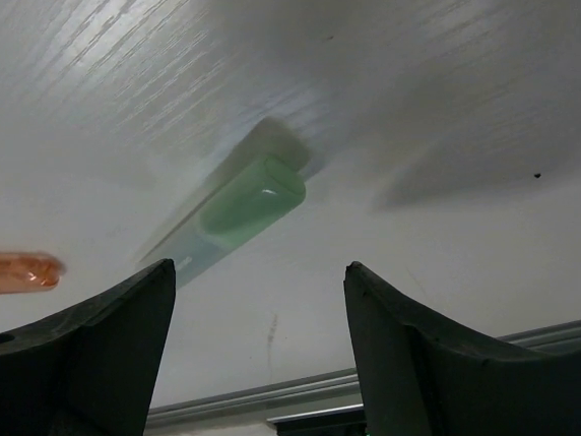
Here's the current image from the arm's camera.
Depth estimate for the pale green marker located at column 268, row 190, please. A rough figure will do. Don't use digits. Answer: fourteen centimetres
